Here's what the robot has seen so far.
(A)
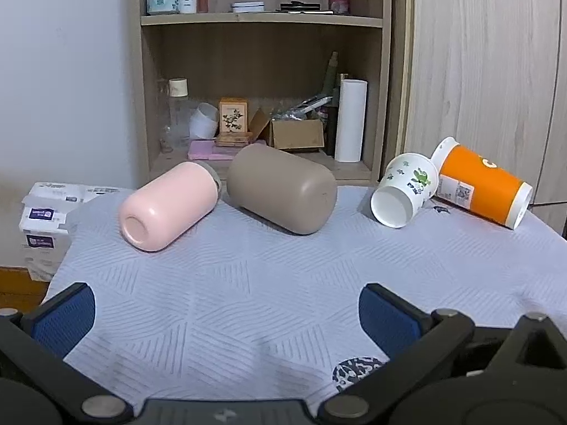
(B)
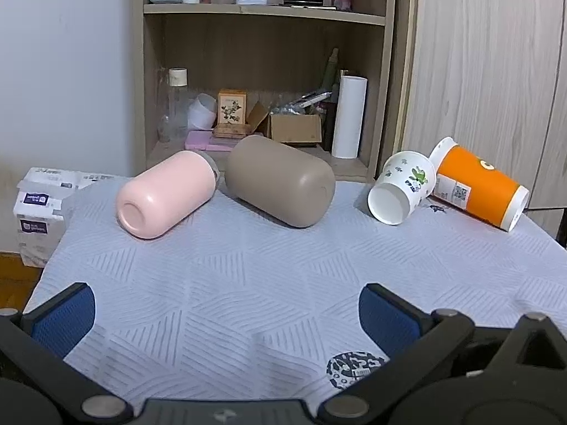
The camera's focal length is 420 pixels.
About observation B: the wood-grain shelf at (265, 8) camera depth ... 71 cm.
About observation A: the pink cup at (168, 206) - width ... 6 cm.
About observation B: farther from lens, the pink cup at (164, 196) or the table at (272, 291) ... The pink cup.
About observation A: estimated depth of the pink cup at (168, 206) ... 39 cm.
